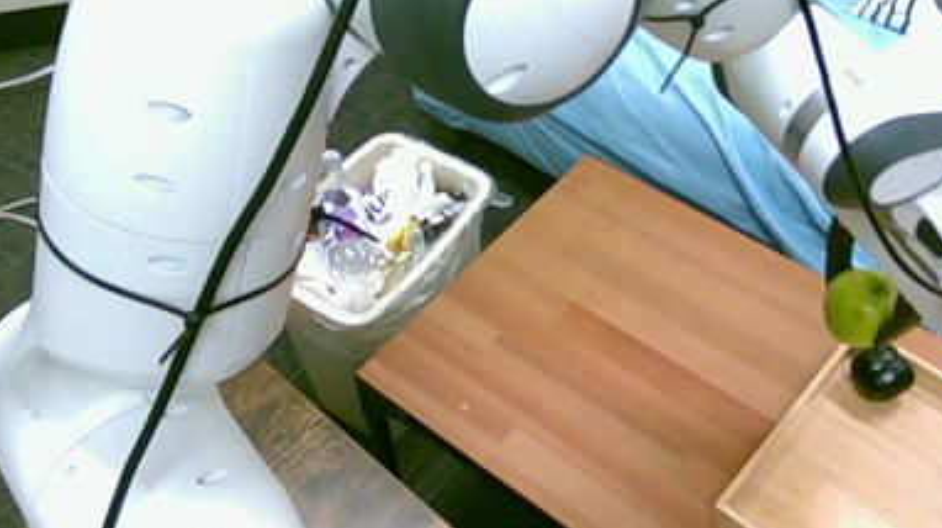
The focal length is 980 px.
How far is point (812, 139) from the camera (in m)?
0.657
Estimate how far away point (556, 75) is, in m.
0.357
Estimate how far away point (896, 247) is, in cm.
79.6
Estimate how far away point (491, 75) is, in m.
0.350
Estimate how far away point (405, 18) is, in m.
0.346
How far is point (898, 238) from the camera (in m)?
0.792
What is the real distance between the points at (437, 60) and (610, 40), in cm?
6.6
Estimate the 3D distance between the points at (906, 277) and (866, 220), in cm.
5.9
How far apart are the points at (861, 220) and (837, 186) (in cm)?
19.9
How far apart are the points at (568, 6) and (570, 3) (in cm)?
0.1
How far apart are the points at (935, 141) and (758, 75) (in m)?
0.128
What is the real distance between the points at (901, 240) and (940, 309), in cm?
6.3
